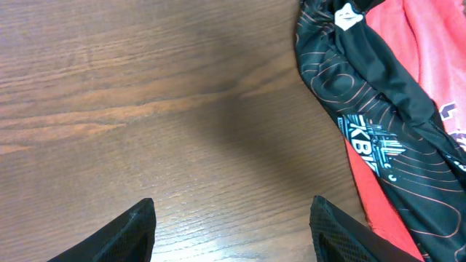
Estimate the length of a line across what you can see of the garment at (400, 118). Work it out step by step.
Real span ≈ 9.7 cm
Edges: (353, 148), (431, 100)
Span in pixels = √((431 − 353)² + (148 − 100)²) = 92 px
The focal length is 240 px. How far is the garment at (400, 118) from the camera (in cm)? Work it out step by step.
Depth = focal length × real span / span in pixels = 240 × 9.7 / 92 = 25.3 cm
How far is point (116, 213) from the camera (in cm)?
24.9
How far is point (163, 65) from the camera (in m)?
0.291
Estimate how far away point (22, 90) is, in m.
0.273
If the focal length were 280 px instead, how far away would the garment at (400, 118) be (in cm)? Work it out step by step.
Depth = focal length × real span / span in pixels = 280 × 9.7 / 92 = 29.5 cm
